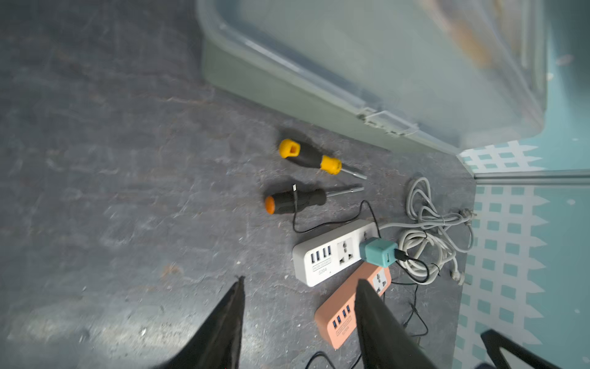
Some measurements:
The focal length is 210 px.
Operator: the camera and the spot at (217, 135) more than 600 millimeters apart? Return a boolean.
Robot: False
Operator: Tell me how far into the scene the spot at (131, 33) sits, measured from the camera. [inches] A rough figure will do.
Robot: Around 8 inches
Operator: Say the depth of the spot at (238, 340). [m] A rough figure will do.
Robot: Around 0.09 meters
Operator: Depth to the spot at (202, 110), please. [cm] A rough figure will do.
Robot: Around 24 centimeters
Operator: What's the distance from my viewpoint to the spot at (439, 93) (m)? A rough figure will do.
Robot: Around 0.20 meters
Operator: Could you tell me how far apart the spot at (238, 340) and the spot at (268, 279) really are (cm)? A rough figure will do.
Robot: Around 21 centimeters
